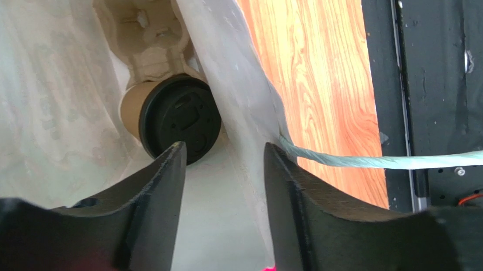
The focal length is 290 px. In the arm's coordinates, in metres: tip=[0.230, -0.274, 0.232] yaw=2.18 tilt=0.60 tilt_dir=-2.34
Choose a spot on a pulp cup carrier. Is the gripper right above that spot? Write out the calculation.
Pulp cup carrier: pixel (146, 22)
Spot straight below the gripper: (250, 81)
Offset right in the image ~ -0.123 m
Offset up in the image ~ 0.071 m
Image right, in the arm's axes = (cos(yaw), sin(yaw)) = (cos(2.18), sin(2.18)) = (-0.572, 0.820)
Image up, in the arm's axes = (-sin(yaw), cos(yaw)) = (-0.820, -0.572)
Move = offset right * image right + offset up * image up = -0.123 * (-0.572, 0.820) + 0.071 * (-0.820, -0.572) = (0.012, -0.141) m
New position = tip + move = (0.230, -0.274) + (0.012, -0.141) = (0.242, -0.415) m
Distance to move = sqrt(0.012**2 + (-0.141)**2) = 0.142 m
Lined up (within 0.02 m)? 0.142 >= 0.02, so no
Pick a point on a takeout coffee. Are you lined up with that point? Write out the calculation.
Takeout coffee: pixel (181, 116)
Spot straight below the gripper: (250, 81)
Offset right in the image ~ -0.053 m
Offset up in the image ~ -0.012 m
Image right, in the arm's axes = (cos(yaw), sin(yaw)) = (cos(2.18), sin(2.18)) = (-0.572, 0.820)
Image up, in the arm's axes = (-sin(yaw), cos(yaw)) = (-0.820, -0.572)
Move = offset right * image right + offset up * image up = -0.053 * (-0.572, 0.820) + (-0.012) * (-0.820, -0.572) = (0.040, -0.037) m
New position = tip + move = (0.230, -0.274) + (0.040, -0.037) = (0.270, -0.311) m
Distance to move = sqrt(0.040**2 + (-0.037)**2) = 0.054 m
Lined up (within 0.02 m)? 0.054 >= 0.02, so no
